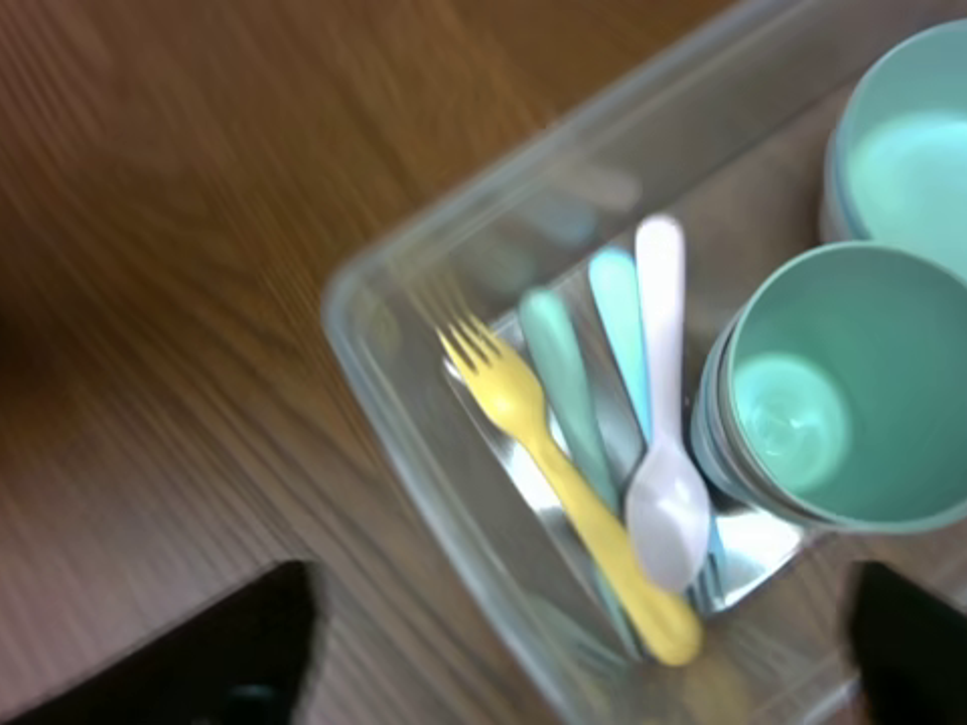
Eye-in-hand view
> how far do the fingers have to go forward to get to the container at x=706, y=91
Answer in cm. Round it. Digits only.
19
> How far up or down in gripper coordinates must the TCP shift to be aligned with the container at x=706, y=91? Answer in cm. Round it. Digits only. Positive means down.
-6
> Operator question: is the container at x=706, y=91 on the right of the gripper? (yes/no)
Yes
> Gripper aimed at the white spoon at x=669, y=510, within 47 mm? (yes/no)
No
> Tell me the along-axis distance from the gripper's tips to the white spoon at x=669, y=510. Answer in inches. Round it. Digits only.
5
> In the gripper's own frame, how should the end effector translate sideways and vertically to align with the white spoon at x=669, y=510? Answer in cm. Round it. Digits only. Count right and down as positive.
[4, 9]
